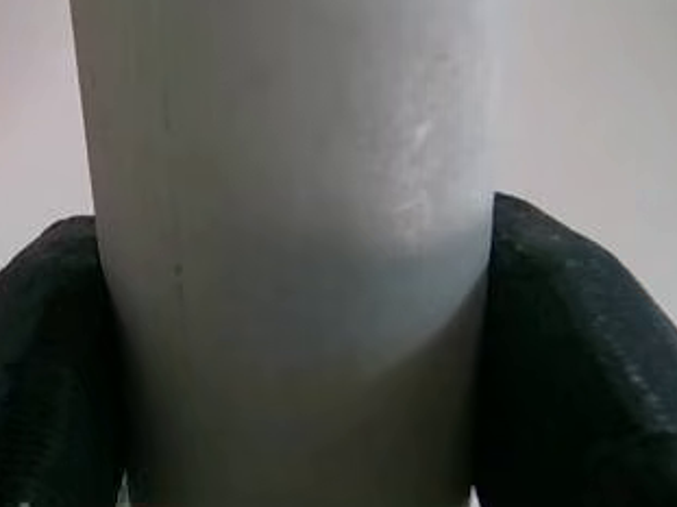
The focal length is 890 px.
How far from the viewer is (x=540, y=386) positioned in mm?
76

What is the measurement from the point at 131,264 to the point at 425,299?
0.082 ft

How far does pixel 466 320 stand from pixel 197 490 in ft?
0.097

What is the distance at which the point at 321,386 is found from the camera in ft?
0.249

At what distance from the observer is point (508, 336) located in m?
0.081

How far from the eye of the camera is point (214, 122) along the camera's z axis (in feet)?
0.218

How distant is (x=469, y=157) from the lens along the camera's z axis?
0.242ft

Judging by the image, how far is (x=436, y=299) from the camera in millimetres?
76

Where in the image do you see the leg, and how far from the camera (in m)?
[284, 68], 0.064 m

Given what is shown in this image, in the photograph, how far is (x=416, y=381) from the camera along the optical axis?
0.259 ft

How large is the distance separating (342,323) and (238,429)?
14 mm

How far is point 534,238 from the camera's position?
0.084 meters

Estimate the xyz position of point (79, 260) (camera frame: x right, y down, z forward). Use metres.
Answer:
(-0.025, 0.001, 0.084)

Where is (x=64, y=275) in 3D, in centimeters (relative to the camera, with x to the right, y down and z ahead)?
(-2.6, 0.2, 8.1)

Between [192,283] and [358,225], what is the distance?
0.015 metres
